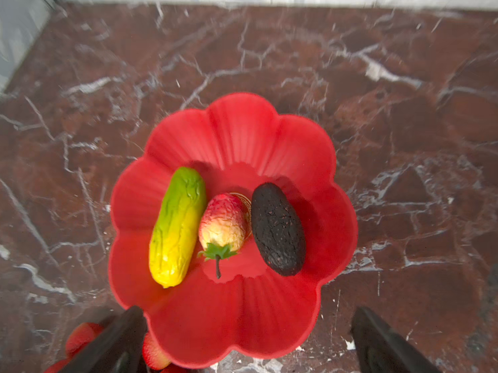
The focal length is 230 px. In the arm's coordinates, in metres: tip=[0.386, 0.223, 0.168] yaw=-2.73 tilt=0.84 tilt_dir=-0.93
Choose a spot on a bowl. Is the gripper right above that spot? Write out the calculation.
Bowl: at (238, 114)
Going straight down, the gripper lands at: (278, 292)
Error right in the image ≈ -0.034 m
Error up in the image ≈ 0.180 m
Image right, in the arm's axes = (cos(yaw), sin(yaw)) = (cos(-2.73), sin(-2.73)) = (-0.916, -0.400)
Image up, in the arm's axes = (-sin(yaw), cos(yaw)) = (0.400, -0.916)
Move = error right × image right + error up × image up = -0.034 × (-0.916, -0.400) + 0.180 × (0.400, -0.916) = (0.103, -0.151) m
Target = tip + move = (0.386, 0.223) + (0.103, -0.151) = (0.489, 0.072) m
Distance to move = √(0.103² + (-0.151)²) = 0.183 m
Lined up (within 0.02 m)? 0.183 ≥ 0.02, so no
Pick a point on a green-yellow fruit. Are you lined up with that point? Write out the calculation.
Green-yellow fruit: at (176, 225)
Going straight down, the gripper lands at: (278, 292)
Error right in the image ≈ -0.099 m
Error up in the image ≈ 0.061 m
Image right, in the arm's axes = (cos(yaw), sin(yaw)) = (cos(-2.73), sin(-2.73)) = (-0.916, -0.400)
Image up, in the arm's axes = (-sin(yaw), cos(yaw)) = (0.400, -0.916)
Move = error right × image right + error up × image up = -0.099 × (-0.916, -0.400) + 0.061 × (0.400, -0.916) = (0.115, -0.016) m
Target = tip + move = (0.386, 0.223) + (0.115, -0.016) = (0.501, 0.207) m
Distance to move = √(0.115² + (-0.016)²) = 0.116 m
Lined up (within 0.02 m)? 0.116 ≥ 0.02, so no
